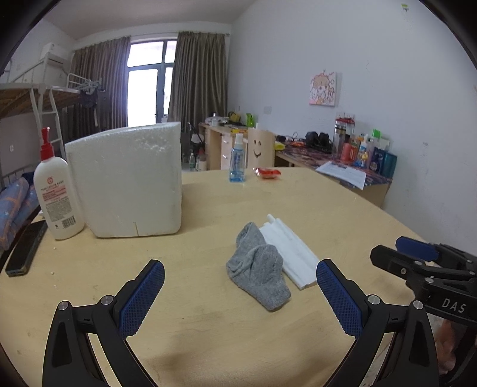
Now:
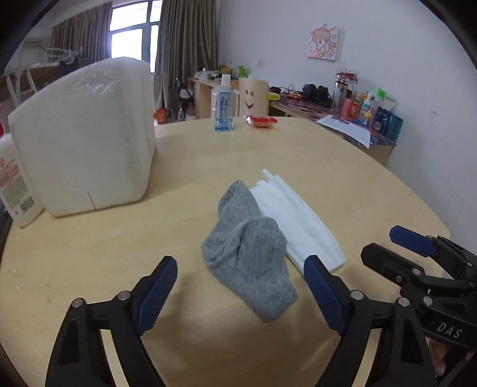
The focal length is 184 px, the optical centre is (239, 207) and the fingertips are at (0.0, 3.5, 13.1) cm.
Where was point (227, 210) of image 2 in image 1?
[243, 241]
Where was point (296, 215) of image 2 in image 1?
[291, 245]
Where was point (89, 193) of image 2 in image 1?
[135, 223]
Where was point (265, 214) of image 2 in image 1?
[268, 243]
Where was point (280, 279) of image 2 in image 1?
[279, 283]
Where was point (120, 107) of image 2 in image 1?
[170, 164]
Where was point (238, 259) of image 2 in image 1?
[251, 272]
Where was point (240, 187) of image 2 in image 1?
[252, 226]
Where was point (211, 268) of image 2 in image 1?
[233, 277]
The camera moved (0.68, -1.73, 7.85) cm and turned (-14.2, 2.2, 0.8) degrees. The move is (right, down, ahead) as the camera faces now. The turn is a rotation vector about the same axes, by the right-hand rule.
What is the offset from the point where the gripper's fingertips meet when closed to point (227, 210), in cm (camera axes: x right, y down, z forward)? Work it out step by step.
Same point in image 1: (243, 241)
Lens distortion: too large to triangulate
Estimated depth ≈ 16.8 cm
Right of the camera = (x − centre x) × depth / focal length = (227 − 239) × 16.8 / 184 = -1.1 cm
Down from the camera = (y − centre y) × depth / focal length = (210 − 207) × 16.8 / 184 = 0.3 cm
From the fingertips = (right, down, depth) − fingertips = (-1.1, 0.3, 16.8) − (0.0, 3.5, 13.1) = (-1.1, -3.2, 3.7) cm
If I closed now, would that point be between the fingertips? no
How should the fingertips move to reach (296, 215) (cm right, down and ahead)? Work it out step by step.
Same point in image 1: (291, 245)
Lens distortion: too large to triangulate
Estimated depth ≈ 17.2 cm
Right of the camera ≈ 5.5 cm
Down from the camera ≈ 0.7 cm
From the fingertips = (right, down, depth) − fingertips = (5.5, 0.7, 17.2) − (0.0, 3.5, 13.1) = (5.5, -2.8, 4.1) cm
If I closed now, would that point be between the fingertips? no
